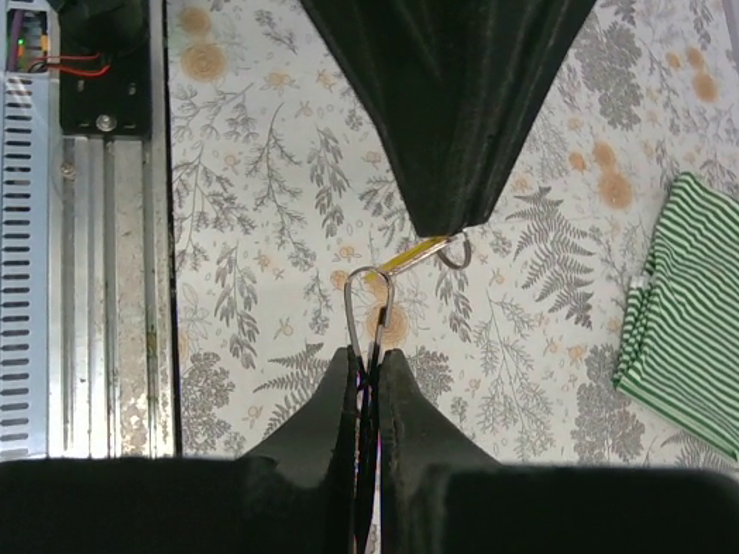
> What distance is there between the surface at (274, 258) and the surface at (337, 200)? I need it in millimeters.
about 82 mm
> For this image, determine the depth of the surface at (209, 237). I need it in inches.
about 18.6 in
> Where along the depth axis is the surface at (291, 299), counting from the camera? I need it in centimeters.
about 48.3 cm
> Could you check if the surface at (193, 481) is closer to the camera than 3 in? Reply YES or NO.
YES
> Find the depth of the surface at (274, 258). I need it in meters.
about 0.486 m
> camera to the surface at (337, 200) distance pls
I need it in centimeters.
about 51.5 cm
